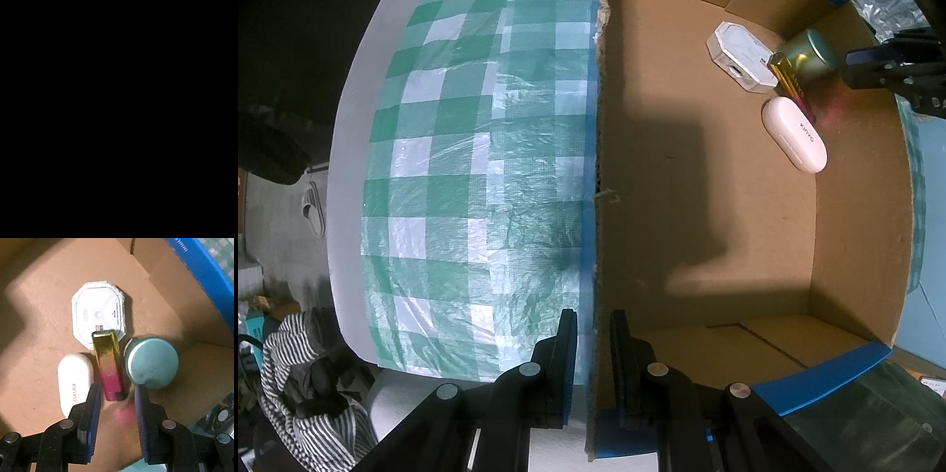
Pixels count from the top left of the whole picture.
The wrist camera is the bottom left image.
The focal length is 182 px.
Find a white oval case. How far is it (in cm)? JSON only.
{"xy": [74, 380], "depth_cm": 17.0}
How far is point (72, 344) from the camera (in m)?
0.194
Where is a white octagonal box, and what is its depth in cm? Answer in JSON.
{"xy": [99, 313], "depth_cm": 17.1}
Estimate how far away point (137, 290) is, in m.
0.190
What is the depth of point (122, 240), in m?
0.173
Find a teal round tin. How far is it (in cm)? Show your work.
Location: (152, 363)
Edges: (126, 355), (177, 370)
Size in the image = sqrt((177 - 126)^2 + (370 - 355)^2) = 53 px
Real size ≈ 4.1 cm
Depth = focal length * real size / size in the image = 182 * 4.1 / 53 = 14.1 cm
